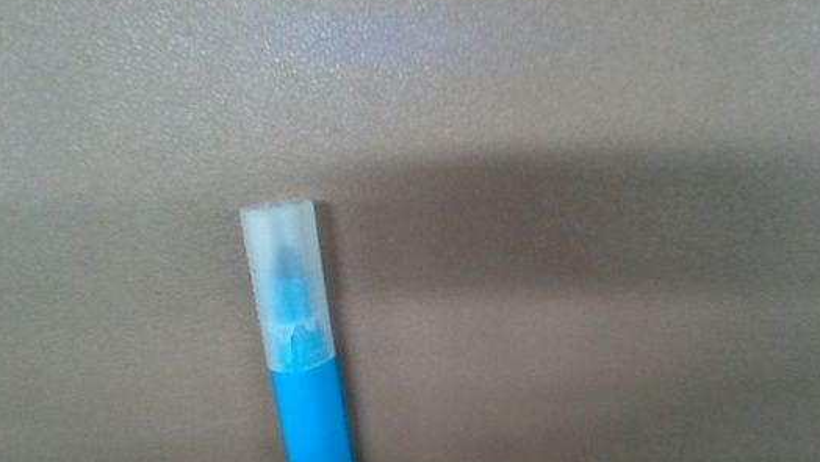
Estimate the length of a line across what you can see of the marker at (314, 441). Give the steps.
Actual size ≈ 1.4 cm
Edge pixels: (285, 446), (348, 436)
Size in pixels = √((348 - 285)² + (446 - 436)²) = 64 px
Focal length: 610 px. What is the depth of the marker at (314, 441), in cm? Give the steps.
Depth = focal length · actual size / size in pixels = 610 · 1.4 / 64 = 13.3 cm
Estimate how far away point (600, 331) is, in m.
0.138
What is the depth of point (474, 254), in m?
0.134
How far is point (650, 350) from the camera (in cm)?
13.8
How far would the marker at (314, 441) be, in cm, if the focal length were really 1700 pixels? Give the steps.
Depth = focal length · actual size / size in pixels = 1700 · 1.4 / 64 = 37.2 cm
